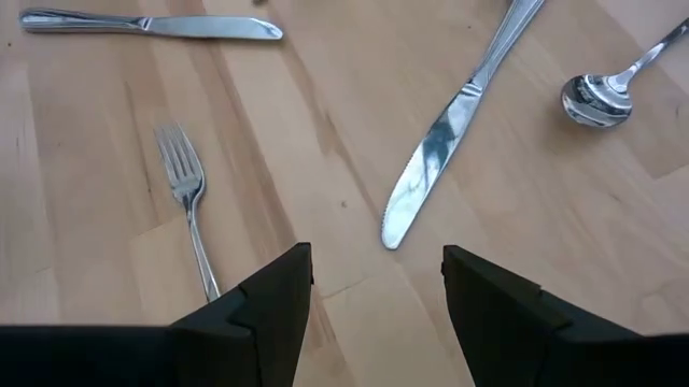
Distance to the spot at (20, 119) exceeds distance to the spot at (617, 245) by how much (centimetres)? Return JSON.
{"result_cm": 6.8}

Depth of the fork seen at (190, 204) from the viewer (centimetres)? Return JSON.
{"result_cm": 20.4}

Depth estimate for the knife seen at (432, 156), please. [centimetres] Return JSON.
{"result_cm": 19.7}

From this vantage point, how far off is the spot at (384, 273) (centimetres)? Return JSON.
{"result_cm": 18.2}

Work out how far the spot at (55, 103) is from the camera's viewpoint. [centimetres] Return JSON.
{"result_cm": 24.3}

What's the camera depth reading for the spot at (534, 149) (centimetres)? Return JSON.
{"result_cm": 19.4}

